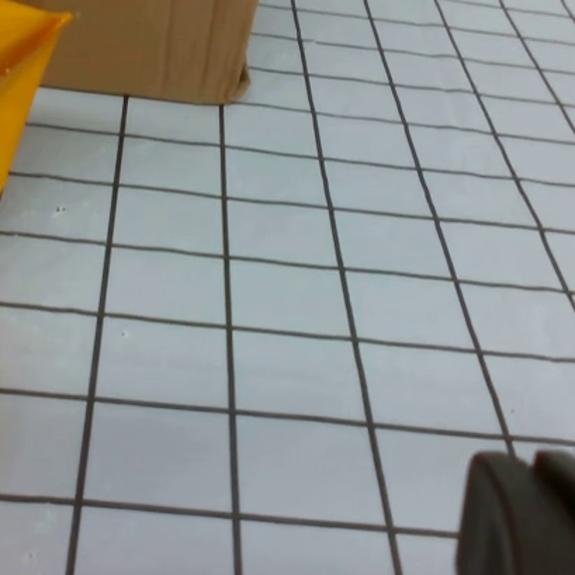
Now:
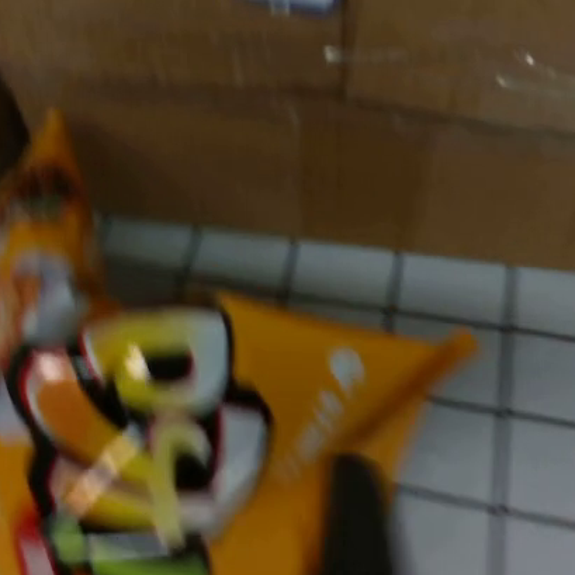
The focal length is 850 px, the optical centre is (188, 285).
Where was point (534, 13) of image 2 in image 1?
out of view
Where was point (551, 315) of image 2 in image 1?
[158, 126]
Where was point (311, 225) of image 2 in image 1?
out of view
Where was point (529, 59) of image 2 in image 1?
out of view
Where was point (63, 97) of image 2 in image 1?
out of view
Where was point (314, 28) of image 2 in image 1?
out of view
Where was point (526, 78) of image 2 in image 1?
out of view
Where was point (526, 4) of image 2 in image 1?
out of view
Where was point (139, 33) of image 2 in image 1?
out of view
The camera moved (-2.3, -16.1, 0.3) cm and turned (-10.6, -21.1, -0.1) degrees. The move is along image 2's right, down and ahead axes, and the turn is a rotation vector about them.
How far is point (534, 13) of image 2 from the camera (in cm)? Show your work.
Same point in image 1: out of view, so can't triangulate
Estimated depth ≈ 25.8 cm
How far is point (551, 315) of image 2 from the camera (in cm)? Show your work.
Same point in image 1: (158, 126)
Lens distortion: small
Corrected for the turn = (158, 126) rotated by (10.6, 21.1, 0.1) degrees = (491, -61)
Disparity in y = -61 - 315 = -376 px
Pixels from centre = -61 - 285 = -346 px
Depth = (focal length * move down - pixels from centre * move ahead) / disparity = (850 * (-16.1) - (-346) * 0.3) / (-376) = (-13685 - (-103.8)) / (-376) = -13581.2 / (-376) = 36.1 cm
